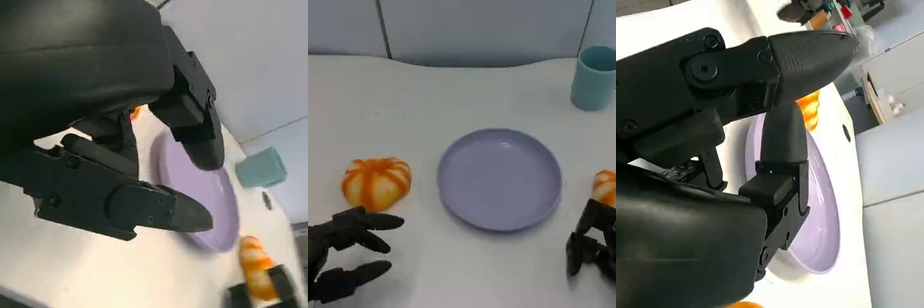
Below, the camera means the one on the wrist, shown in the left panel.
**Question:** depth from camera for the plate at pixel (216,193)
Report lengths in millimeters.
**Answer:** I'd say 447mm.

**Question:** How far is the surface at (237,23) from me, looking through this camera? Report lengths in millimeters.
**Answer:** The surface at (237,23) sits about 500mm away.

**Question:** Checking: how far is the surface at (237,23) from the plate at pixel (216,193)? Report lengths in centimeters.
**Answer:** The distance is about 34.8cm.

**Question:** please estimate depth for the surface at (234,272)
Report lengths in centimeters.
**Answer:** Close to 39.9cm.

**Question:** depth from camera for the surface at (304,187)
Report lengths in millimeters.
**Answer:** Its depth is about 695mm.

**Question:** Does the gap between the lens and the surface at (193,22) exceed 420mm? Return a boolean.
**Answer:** true

